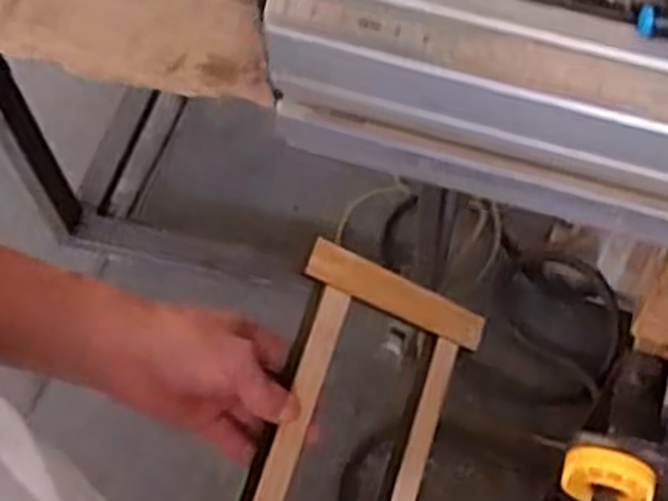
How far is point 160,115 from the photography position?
5.950 ft

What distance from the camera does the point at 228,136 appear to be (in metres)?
1.806

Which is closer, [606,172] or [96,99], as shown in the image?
[606,172]

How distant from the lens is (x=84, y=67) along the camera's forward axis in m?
1.061

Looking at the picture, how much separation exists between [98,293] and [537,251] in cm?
124.3

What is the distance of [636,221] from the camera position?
1.143 ft

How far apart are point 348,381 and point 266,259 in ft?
0.868

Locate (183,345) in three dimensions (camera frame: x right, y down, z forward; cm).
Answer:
(-9.2, 5.8, 60.0)

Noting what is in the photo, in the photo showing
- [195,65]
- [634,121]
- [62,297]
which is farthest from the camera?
[195,65]

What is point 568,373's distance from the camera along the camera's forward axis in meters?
1.578

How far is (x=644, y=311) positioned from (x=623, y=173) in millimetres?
104

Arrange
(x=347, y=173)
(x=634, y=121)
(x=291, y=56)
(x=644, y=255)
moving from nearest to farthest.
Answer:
(x=634, y=121) < (x=291, y=56) < (x=644, y=255) < (x=347, y=173)

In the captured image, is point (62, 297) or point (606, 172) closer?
point (606, 172)

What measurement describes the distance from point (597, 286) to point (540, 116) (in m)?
1.412

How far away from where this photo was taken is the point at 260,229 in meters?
1.751

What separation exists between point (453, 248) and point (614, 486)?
1.277 meters

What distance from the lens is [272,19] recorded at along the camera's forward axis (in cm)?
32.3

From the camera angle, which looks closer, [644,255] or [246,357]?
[246,357]

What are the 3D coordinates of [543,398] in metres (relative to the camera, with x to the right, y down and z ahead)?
(0.353, 0.247, 1.575)

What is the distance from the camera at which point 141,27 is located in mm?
1091

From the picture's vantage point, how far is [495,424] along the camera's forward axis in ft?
5.180

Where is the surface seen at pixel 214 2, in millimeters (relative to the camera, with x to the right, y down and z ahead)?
(-141, -293, 1101)

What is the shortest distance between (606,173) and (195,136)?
60.90 inches
